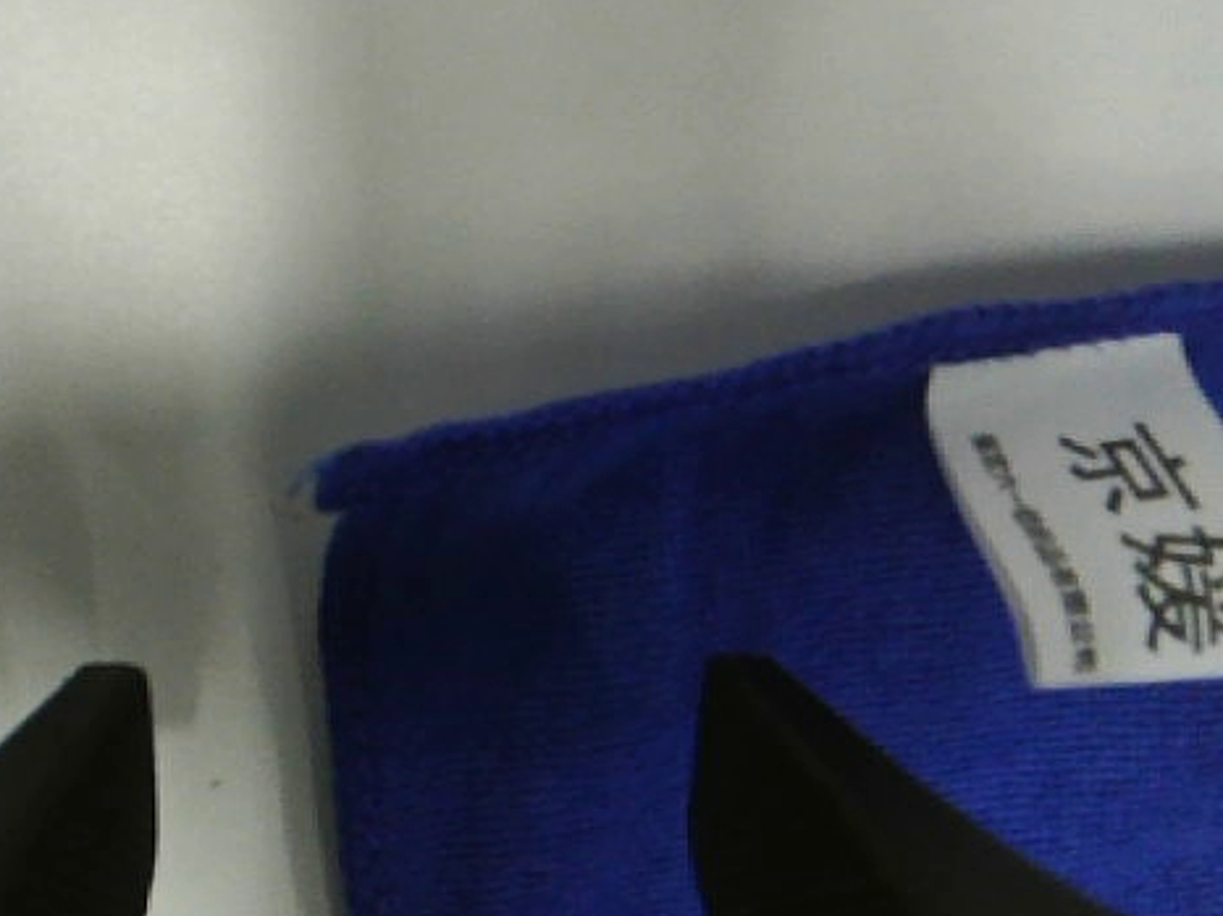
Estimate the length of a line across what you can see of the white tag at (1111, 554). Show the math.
Real span ≈ 3.5 cm
Opposite edges: (1079, 346), (1131, 683)
Apparent span = √((1131 - 1079)² + (683 - 346)²) = 341 px
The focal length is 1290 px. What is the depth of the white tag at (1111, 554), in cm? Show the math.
Depth = focal length × real span / apparent span = 1290 × 3.5 / 341 = 13.2 cm
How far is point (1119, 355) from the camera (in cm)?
13.8
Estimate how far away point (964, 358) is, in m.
0.136
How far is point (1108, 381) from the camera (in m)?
0.137
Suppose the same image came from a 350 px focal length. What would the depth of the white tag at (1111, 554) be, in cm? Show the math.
Depth = focal length × real span / apparent span = 350 × 3.5 / 341 = 3.6 cm
